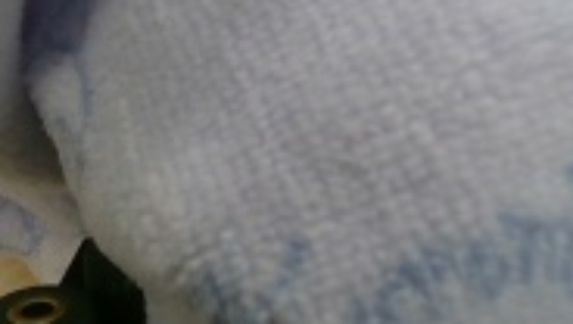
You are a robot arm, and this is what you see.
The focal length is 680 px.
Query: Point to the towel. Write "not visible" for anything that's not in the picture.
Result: 347,129
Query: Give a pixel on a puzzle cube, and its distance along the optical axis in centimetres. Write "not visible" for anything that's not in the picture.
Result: not visible
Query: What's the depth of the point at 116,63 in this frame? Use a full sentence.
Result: The camera sees the point at 116,63 at a depth of 6.3 centimetres.
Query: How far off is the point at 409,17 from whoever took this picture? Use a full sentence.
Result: The estimated depth of the point at 409,17 from the camera is 5.6 centimetres.
